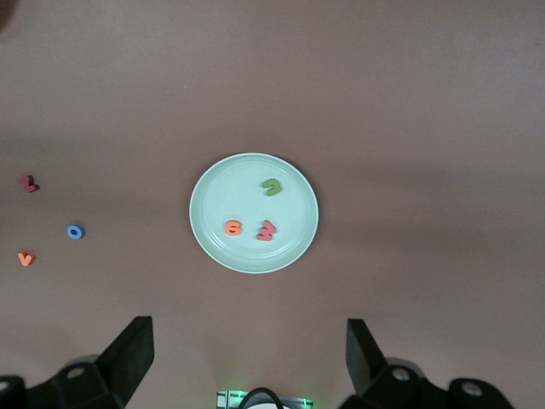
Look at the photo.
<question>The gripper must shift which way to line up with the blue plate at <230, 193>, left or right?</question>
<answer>For alignment with the blue plate at <230, 193>, the direction of travel is left.</answer>
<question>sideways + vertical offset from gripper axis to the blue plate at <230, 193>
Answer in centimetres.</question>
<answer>Aligning the claw with the blue plate at <230, 193> in gripper coordinates takes 5.5 centimetres to the left and 3.7 centimetres up.</answer>
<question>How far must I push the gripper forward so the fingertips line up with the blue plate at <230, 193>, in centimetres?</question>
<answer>Ignoring sideways offset, the blue plate at <230, 193> is ahead of the fingertips along the tool axis by 36.1 centimetres.</answer>
